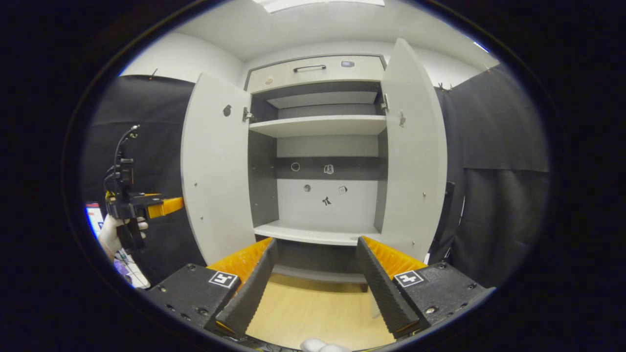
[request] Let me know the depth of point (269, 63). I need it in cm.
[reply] 44.0 cm
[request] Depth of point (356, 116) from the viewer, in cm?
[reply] 41.7 cm
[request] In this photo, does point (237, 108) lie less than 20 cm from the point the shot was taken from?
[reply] no
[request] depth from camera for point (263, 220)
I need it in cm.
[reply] 66.2 cm
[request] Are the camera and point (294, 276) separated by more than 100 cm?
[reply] no
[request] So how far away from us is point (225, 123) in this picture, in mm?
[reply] 382 mm
